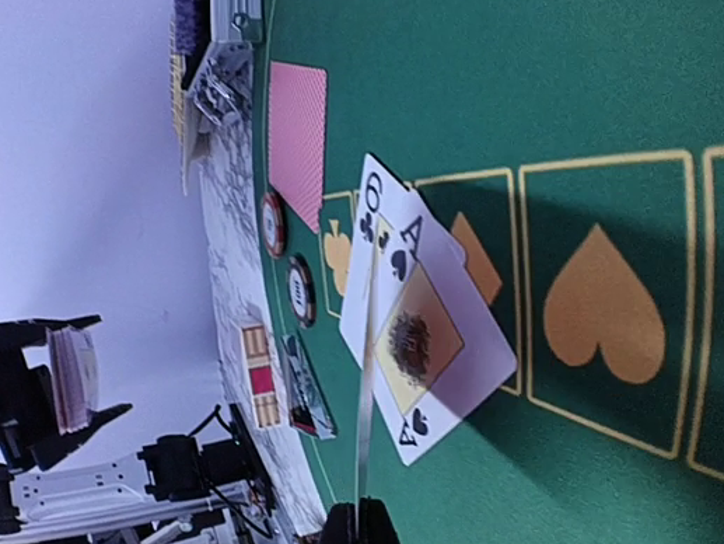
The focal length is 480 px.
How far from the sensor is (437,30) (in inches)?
4.68

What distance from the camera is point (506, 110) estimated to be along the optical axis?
10.3 centimetres

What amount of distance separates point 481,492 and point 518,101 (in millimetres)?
111

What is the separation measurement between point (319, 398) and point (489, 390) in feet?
0.51

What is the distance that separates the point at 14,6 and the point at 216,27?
22.06 inches

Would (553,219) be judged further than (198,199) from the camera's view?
No

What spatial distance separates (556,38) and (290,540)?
54.5cm

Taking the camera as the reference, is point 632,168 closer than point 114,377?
Yes

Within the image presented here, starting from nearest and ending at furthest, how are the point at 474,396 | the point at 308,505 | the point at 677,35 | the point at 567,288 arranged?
the point at 677,35
the point at 567,288
the point at 474,396
the point at 308,505

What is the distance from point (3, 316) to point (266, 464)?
19.46 inches

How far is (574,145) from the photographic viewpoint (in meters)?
0.09

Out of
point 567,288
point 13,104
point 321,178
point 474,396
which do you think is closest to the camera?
point 567,288

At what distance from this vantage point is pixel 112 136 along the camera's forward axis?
0.64 metres

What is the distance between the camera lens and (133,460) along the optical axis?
546 mm

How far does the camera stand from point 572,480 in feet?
0.32

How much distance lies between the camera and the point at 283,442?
0.41 meters

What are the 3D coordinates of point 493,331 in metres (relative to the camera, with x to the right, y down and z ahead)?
(0.034, 0.015, 0.120)

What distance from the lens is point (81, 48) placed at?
1.897 feet

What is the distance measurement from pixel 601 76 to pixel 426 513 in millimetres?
159

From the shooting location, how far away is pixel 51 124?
589mm

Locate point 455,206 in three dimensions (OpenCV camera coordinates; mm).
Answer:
(25, -17, 127)

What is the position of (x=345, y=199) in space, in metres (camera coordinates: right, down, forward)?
(-0.007, -0.029, 0.194)

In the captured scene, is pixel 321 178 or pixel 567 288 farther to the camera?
pixel 321 178
